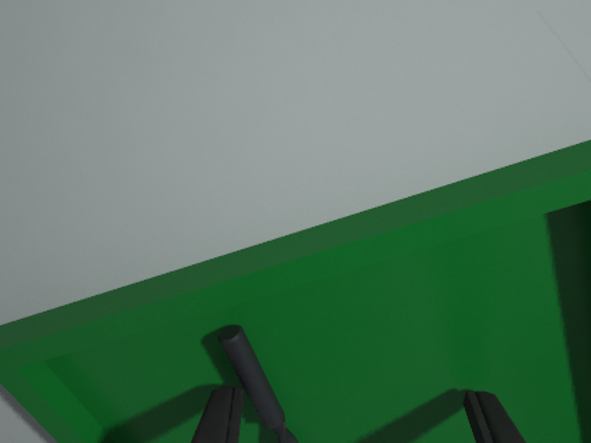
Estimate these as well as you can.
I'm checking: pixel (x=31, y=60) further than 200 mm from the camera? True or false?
False.
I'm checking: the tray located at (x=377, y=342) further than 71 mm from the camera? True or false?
True.
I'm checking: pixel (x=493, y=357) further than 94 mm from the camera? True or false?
True.
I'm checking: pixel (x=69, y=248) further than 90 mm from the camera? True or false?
True.
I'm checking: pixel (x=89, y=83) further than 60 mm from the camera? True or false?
True.
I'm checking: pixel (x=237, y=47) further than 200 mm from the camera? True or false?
False.
